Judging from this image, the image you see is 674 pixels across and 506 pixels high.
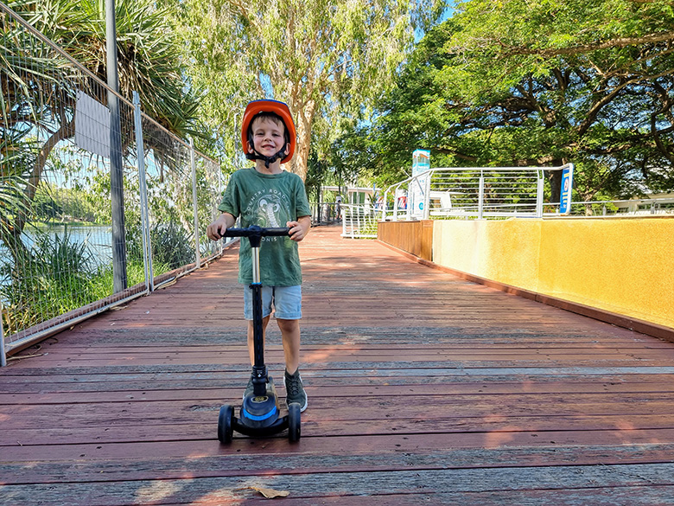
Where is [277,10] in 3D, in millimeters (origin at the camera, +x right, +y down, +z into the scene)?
(-1738, -7106, 12516)

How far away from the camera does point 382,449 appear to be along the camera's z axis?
1776mm

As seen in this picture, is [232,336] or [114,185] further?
[114,185]

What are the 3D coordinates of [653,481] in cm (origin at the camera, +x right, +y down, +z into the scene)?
(117, 85, 158)

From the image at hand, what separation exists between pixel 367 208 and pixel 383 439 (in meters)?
15.1

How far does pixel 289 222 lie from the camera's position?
169 cm

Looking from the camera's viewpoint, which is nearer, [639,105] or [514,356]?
[514,356]

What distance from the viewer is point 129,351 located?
299cm

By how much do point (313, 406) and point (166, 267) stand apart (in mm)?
4875

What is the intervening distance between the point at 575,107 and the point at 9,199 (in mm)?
19707

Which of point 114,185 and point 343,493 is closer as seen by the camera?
point 343,493

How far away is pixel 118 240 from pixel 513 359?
13.2ft

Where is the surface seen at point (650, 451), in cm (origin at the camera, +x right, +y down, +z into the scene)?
(130, 83, 177)

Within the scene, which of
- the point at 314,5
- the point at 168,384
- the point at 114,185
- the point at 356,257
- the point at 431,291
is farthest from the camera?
the point at 314,5

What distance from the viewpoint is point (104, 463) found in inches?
65.4

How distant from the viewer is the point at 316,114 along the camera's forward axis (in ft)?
55.9

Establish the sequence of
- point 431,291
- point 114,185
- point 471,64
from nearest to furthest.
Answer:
point 114,185 → point 431,291 → point 471,64

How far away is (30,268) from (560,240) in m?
5.11

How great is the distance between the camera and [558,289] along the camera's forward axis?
5.01 meters

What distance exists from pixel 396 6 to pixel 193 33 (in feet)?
21.6

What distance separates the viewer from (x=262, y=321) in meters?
1.78

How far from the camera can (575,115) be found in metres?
17.3

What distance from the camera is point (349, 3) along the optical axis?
1269 cm
